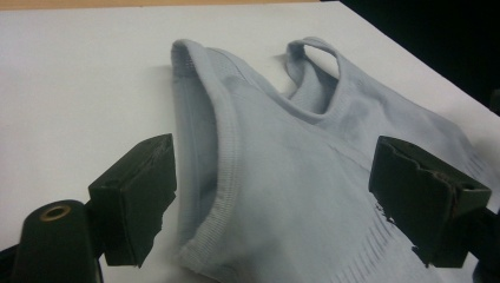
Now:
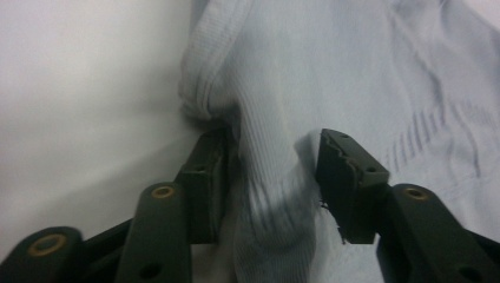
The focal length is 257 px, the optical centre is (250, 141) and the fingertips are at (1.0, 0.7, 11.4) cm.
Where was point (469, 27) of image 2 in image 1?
[409, 116]
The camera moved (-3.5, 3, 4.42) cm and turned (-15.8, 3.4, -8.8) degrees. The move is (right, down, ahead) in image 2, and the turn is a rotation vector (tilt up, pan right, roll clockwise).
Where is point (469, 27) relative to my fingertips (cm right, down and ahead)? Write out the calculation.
Match in image 1: (409, 116)
Lens distortion: small
With the camera's turn undone = (409, 116) rotated by (15.8, -3.4, 8.8) degrees = (404, 68)
Shift in x = 404 - 469 = -65 px
Pixels from centre = 404 - 250 = 154 px
Depth = (focal length * move right - pixels from centre * move ahead) / shift = (257 * (-3.5) - 154 * 4.42) / (-65) = (-899.5 - 680.68) / (-65) = -1580.18 / (-65) = 24.3 cm
Right of the camera: about 21.0 cm
Down from the camera: about -10.9 cm
From the fingertips = (right, down, depth) - fingertips = (21.0, -10.9, 24.3) - (1.0, 0.7, 11.4) = (20.0, -11.6, 12.9) cm
Is that point where the fingertips would close? no
